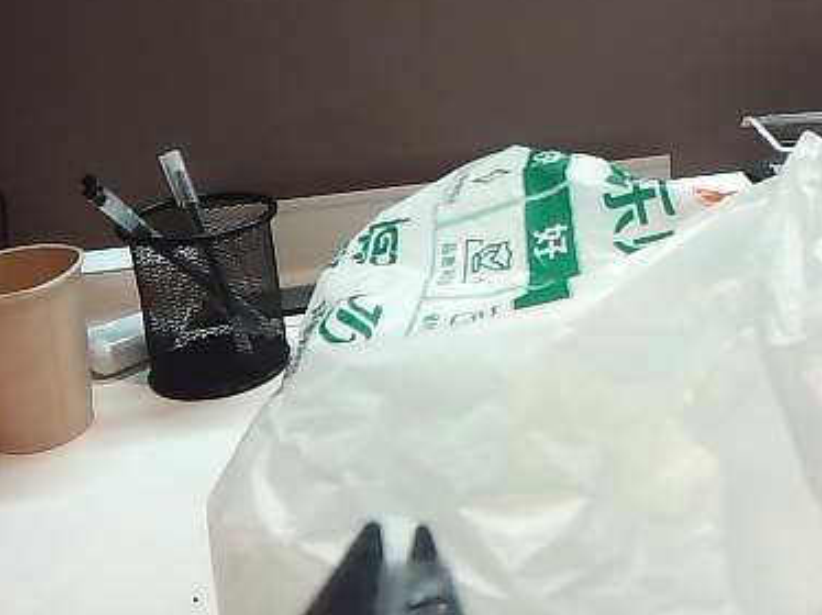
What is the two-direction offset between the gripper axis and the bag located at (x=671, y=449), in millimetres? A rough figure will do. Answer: Right by 67mm and down by 165mm.
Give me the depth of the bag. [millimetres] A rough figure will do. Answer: 332mm.
